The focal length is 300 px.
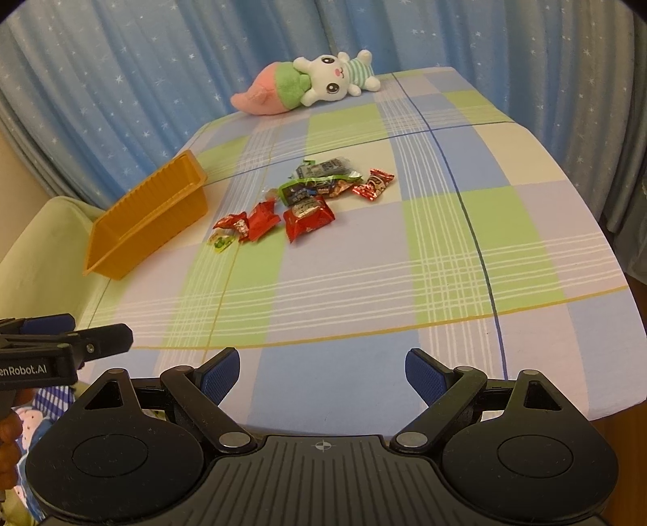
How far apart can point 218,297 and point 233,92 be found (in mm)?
810

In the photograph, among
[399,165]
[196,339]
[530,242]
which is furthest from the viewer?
[399,165]

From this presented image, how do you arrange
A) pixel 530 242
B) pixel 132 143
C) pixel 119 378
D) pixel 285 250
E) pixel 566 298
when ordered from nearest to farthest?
pixel 119 378
pixel 566 298
pixel 530 242
pixel 285 250
pixel 132 143

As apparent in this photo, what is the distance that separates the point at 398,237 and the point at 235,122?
0.668m

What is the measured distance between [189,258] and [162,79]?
0.810 m

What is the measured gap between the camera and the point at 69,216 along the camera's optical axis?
3.332ft

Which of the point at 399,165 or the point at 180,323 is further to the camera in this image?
the point at 399,165

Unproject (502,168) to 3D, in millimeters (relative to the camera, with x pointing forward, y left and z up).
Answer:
(340, -247, 153)

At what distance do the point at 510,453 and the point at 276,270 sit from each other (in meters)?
0.321

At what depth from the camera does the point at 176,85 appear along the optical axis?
782 mm

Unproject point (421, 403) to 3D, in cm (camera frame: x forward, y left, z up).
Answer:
(21.5, -7.8, -9.6)

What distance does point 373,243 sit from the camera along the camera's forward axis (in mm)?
331

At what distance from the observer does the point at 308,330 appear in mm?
288

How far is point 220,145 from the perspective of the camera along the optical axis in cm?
66.3

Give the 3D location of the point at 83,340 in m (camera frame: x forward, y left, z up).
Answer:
(0.138, 0.143, -0.036)

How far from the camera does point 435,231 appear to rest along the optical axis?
313 mm

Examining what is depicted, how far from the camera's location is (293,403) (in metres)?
0.248

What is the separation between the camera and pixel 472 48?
2.126 feet

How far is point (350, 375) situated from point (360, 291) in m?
0.087

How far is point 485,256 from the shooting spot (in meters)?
0.274

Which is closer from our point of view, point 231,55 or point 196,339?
point 196,339

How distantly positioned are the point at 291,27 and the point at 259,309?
30.32 inches
